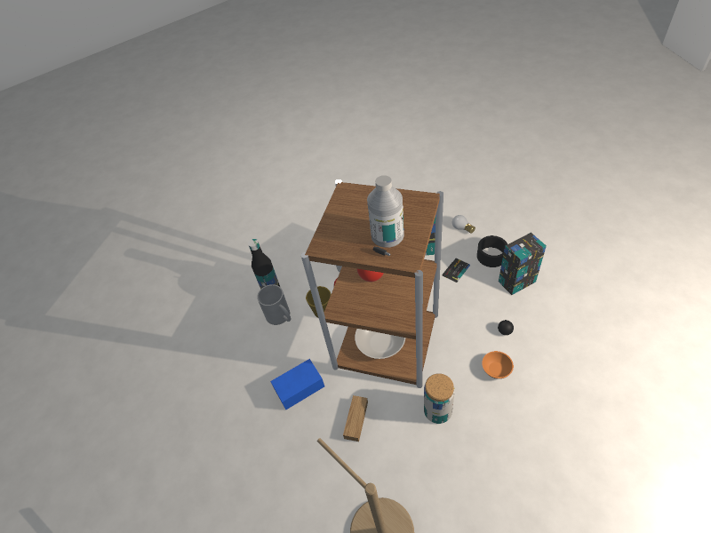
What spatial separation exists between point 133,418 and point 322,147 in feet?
4.048

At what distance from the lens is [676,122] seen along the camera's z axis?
1.907 metres

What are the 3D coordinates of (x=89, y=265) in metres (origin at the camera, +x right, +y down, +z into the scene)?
(-0.936, -0.005, 1.736)

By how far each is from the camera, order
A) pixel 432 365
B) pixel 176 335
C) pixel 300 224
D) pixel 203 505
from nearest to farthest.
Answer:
pixel 203 505
pixel 432 365
pixel 176 335
pixel 300 224

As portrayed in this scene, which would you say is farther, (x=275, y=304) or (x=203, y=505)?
(x=275, y=304)

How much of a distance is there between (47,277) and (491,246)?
4.990 ft

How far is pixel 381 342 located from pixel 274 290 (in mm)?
359

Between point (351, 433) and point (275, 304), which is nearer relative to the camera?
point (351, 433)

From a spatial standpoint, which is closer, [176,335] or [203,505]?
[203,505]

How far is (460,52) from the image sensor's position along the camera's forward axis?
240.7cm

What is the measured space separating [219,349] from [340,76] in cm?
151.8

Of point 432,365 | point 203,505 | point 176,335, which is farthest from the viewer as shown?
point 176,335

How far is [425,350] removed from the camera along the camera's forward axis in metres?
1.366

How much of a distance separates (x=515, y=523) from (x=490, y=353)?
0.411 metres

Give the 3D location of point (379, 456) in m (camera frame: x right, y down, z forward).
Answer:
(0.058, 0.466, 1.211)

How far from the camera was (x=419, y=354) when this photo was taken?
3.863 ft

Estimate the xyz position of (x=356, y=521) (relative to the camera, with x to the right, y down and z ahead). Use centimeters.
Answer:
(0.3, 57.3, 111.1)

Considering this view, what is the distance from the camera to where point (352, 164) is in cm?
194.3

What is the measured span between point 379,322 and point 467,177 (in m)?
0.883

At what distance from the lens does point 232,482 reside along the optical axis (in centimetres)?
120.6

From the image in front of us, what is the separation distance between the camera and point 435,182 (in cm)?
182.6

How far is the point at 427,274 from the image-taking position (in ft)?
4.069

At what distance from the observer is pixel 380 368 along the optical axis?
1.345 metres
